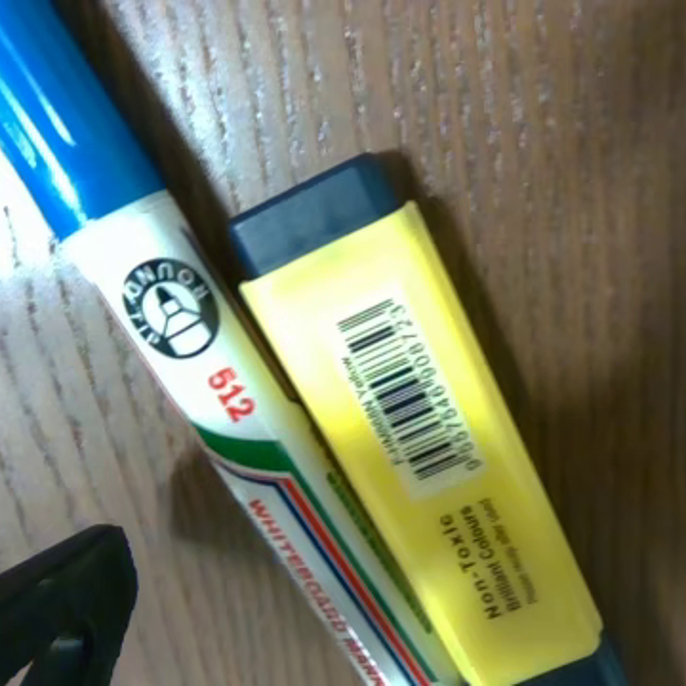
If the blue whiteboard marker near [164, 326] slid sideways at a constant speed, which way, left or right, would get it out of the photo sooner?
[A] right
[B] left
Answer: [B] left
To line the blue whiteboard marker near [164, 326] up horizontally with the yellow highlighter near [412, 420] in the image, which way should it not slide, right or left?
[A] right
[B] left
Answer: [B] left
